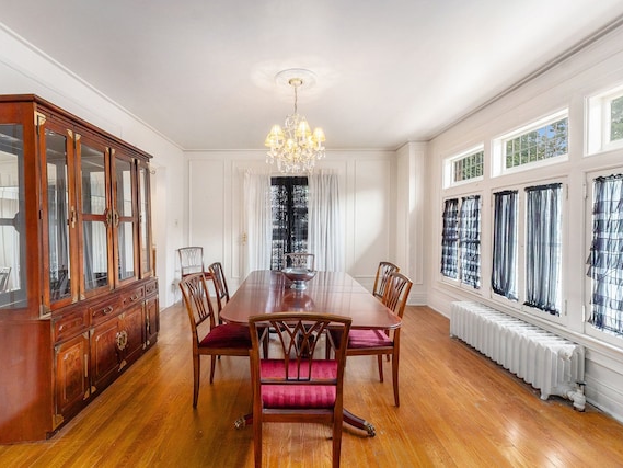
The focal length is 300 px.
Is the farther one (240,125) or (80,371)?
(240,125)

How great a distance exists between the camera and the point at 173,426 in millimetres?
2005

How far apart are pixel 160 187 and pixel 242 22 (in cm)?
338

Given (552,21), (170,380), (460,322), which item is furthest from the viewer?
(460,322)

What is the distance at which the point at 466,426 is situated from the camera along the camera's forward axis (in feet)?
6.69

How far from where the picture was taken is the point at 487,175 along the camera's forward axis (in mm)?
3541

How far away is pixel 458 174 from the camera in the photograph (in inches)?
173

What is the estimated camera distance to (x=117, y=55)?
7.84ft

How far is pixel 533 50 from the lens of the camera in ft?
7.80

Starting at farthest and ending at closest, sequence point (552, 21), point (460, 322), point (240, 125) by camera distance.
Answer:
point (240, 125)
point (460, 322)
point (552, 21)

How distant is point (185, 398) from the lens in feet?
7.65

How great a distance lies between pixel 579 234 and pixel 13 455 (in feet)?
13.4

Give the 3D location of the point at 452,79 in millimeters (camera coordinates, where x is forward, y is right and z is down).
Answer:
(2837, 1314, -1438)

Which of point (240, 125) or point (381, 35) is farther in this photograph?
point (240, 125)

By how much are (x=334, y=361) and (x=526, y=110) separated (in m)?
2.96

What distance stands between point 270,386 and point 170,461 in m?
0.76

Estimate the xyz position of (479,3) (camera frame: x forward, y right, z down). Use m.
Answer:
(1.85, 1.02, -1.39)

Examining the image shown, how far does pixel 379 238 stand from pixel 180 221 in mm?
3532

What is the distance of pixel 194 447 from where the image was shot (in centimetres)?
182

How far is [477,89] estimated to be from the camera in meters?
3.06

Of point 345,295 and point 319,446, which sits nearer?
point 319,446

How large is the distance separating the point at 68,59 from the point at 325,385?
3.15 m

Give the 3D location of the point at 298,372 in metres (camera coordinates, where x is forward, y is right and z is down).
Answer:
(1.55, -0.07, 0.71)
